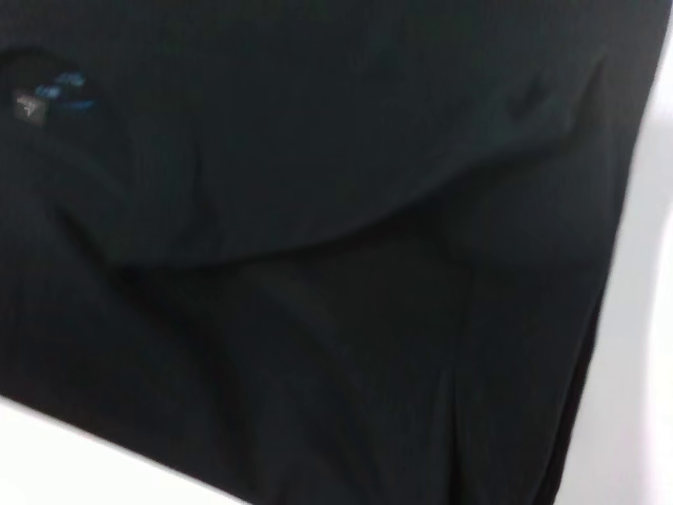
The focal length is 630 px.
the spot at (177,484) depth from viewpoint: 23.6cm
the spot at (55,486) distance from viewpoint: 24.6cm
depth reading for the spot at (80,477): 24.5cm
